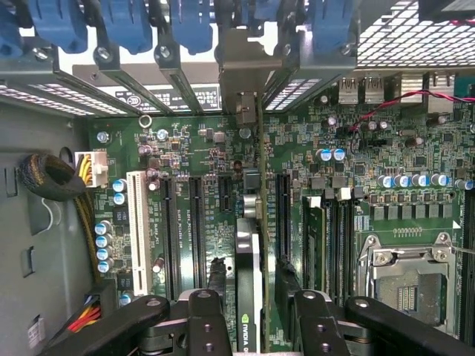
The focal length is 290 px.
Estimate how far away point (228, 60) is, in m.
0.098
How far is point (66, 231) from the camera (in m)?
0.187
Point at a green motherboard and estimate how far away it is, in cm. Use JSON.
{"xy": [188, 160], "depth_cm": 20.8}
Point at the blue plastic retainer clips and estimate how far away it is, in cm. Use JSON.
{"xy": [194, 26], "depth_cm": 8.6}
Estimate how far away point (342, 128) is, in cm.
20.4
